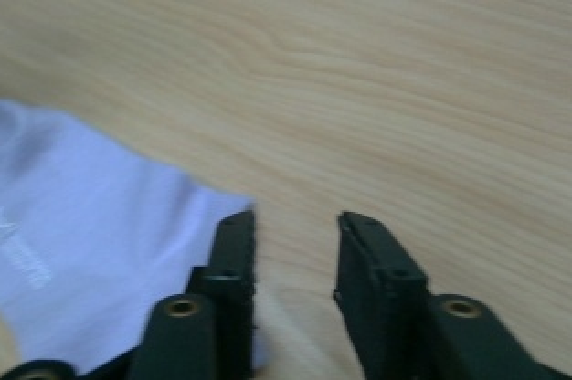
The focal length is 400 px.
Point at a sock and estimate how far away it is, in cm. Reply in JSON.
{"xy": [70, 223], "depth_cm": 16.0}
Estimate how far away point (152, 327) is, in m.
0.065
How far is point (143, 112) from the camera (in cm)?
20.1
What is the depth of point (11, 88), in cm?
22.4
